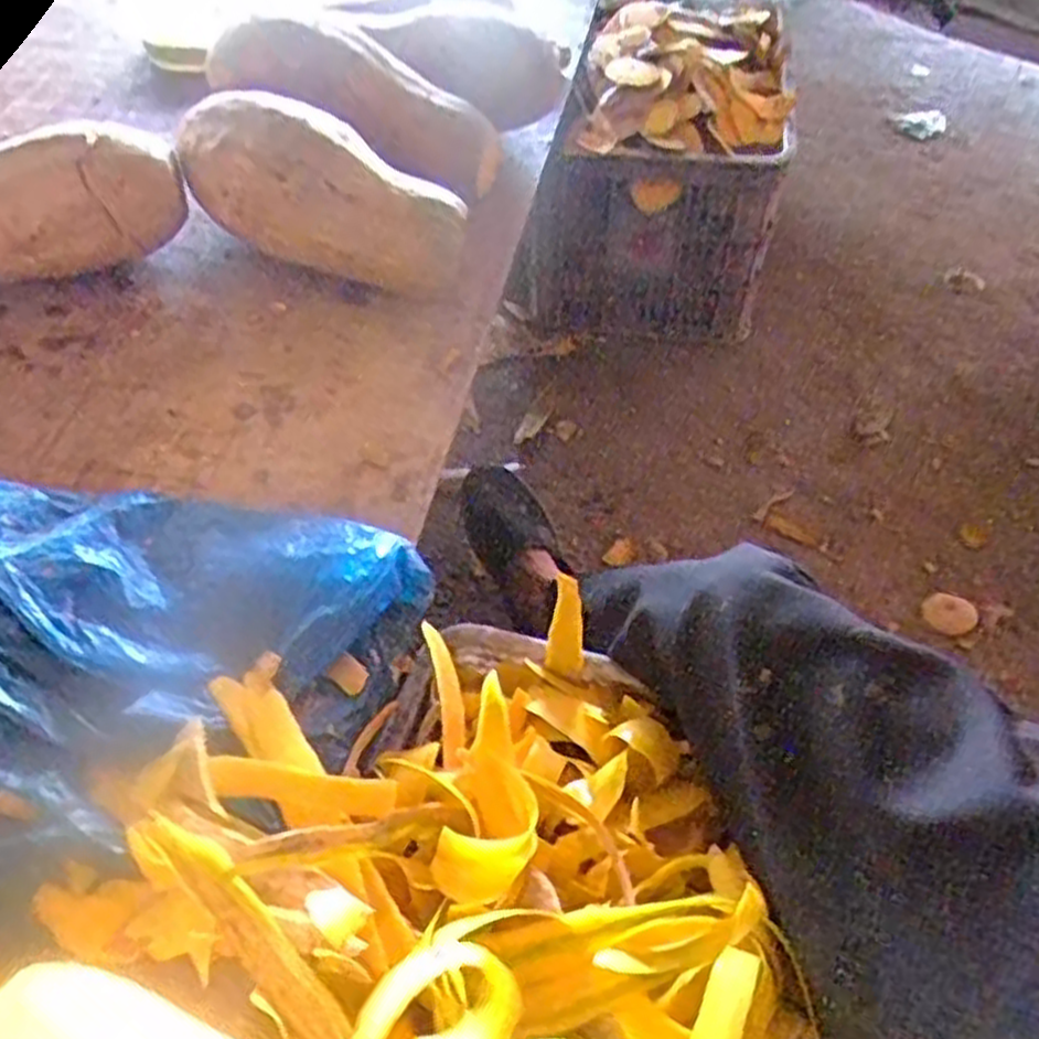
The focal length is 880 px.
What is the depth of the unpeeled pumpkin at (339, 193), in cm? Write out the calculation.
Endpoints: (180, 124), (459, 265)
True size: about 28.8 cm
Size in pixels = sqrt((459 - 180)^2 + (265 - 124)^2) = 313 px
Distance = focal length * true size / size in pixels = 880 * 28.8 / 313 = 81.0 cm
